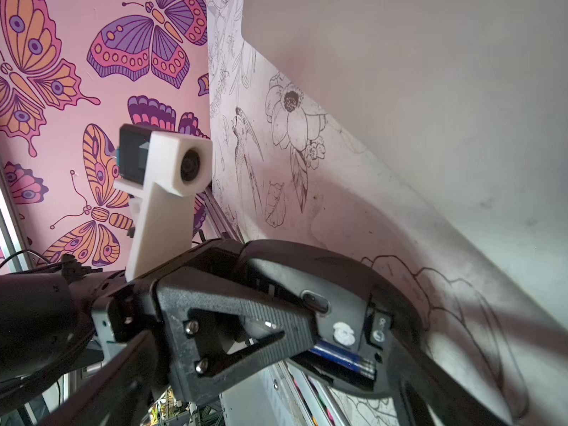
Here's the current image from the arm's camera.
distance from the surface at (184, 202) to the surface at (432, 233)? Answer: That's roughly 0.137 metres.
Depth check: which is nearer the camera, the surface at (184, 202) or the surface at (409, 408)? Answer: I'd say the surface at (409, 408).
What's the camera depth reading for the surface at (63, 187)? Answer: Somewhere near 0.466 metres.
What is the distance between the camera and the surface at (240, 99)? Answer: Roughly 0.296 metres from the viewpoint.
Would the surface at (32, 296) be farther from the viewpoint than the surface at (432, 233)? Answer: yes
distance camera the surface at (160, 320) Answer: 0.123 metres from the camera.
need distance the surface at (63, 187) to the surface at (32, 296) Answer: Approximately 0.466 metres.
